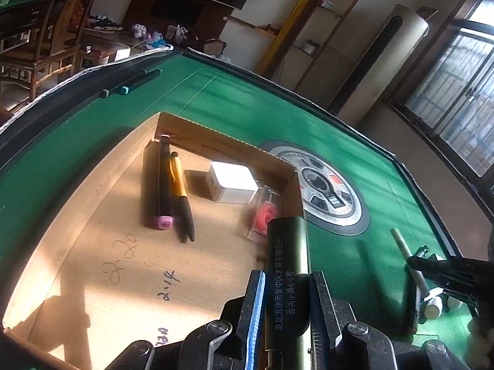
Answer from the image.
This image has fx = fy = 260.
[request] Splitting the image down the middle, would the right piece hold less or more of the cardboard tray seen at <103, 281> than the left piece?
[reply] less
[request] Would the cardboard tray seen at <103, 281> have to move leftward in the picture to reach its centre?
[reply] no
